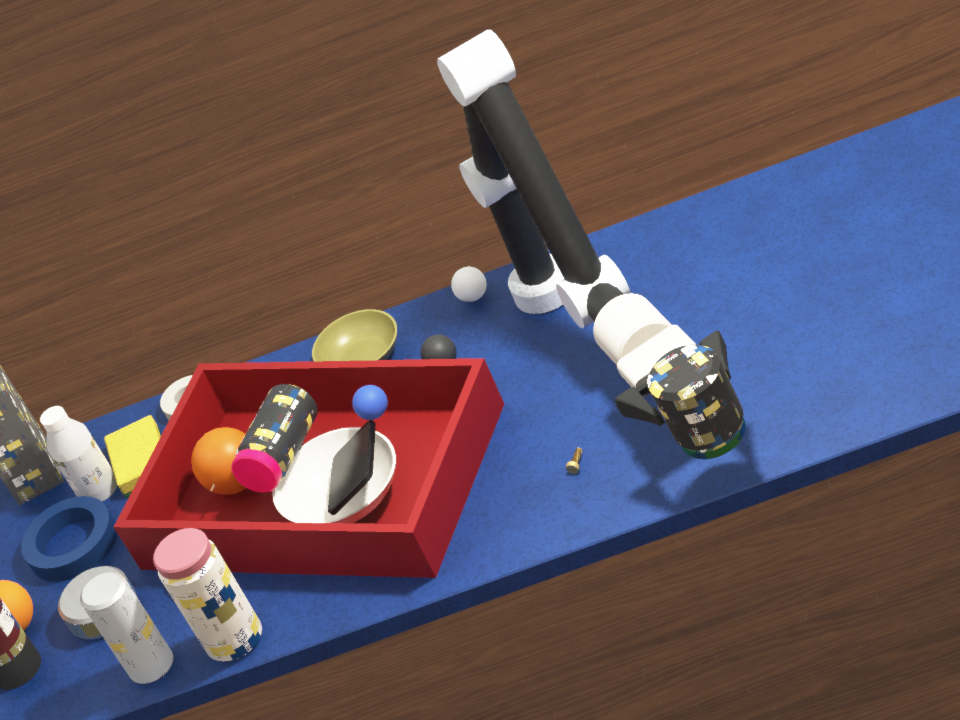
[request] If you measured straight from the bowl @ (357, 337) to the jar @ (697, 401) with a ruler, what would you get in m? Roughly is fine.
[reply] 0.6 meters
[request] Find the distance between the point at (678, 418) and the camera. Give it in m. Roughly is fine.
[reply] 2.3 meters
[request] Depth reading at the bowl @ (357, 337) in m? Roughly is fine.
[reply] 2.8 meters
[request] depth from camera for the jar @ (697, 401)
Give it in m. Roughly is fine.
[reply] 2.3 meters
